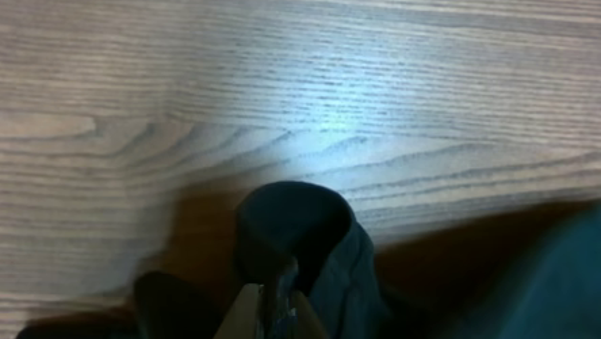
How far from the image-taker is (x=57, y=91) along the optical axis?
0.285 metres

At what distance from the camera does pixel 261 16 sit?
299mm

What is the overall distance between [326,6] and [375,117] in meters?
0.085

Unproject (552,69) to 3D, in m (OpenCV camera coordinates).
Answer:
(0.185, -0.073, 0.328)

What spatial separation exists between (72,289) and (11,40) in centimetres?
17.4

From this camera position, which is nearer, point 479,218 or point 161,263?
point 161,263

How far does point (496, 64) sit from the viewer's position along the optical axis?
32.2cm

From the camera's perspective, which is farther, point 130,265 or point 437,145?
point 437,145

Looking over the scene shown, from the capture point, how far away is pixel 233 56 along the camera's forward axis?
0.298 meters

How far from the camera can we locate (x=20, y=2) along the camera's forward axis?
278 mm

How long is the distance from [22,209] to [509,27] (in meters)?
0.366

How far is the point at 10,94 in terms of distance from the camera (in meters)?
0.281

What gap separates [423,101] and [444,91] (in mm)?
17

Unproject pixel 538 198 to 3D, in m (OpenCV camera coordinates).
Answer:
(0.175, 0.021, 0.335)

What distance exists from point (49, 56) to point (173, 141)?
10.1 cm

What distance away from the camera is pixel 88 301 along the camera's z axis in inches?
11.76

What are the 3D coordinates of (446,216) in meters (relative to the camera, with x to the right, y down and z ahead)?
(0.105, 0.034, 0.326)

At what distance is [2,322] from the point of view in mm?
292

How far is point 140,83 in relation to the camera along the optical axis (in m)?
0.292

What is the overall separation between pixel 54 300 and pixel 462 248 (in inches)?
11.44

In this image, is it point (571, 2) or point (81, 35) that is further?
point (571, 2)
